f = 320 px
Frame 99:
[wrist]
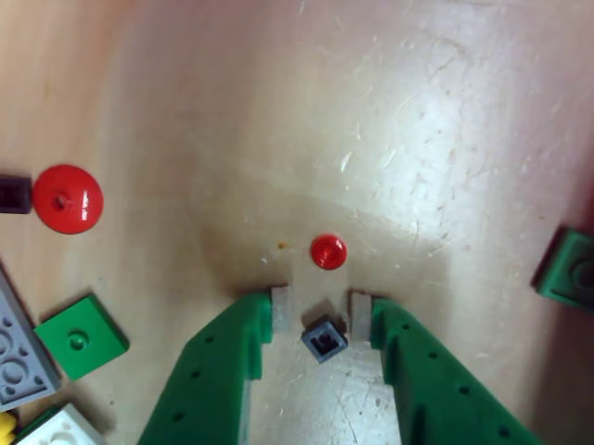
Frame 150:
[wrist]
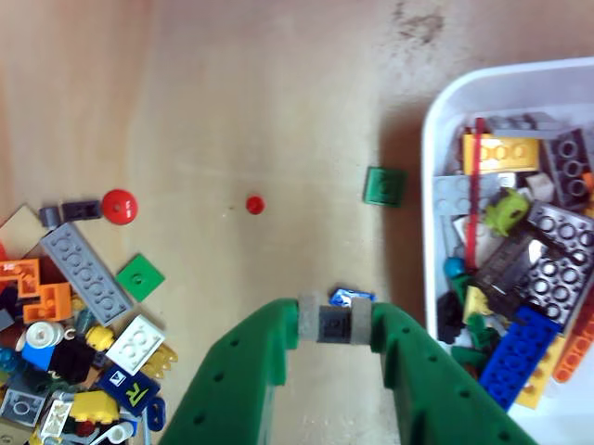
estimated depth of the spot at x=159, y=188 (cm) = 16.1
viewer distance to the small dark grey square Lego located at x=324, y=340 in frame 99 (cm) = 5.7
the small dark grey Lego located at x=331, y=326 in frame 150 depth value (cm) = 10.7
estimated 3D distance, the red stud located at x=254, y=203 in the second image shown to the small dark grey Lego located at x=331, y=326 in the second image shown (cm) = 7.7
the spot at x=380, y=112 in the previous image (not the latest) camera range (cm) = 5.2
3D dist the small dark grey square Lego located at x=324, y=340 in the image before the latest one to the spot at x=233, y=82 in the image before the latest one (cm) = 4.6
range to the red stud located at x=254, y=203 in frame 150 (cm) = 16.0
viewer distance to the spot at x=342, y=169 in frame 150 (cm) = 15.3
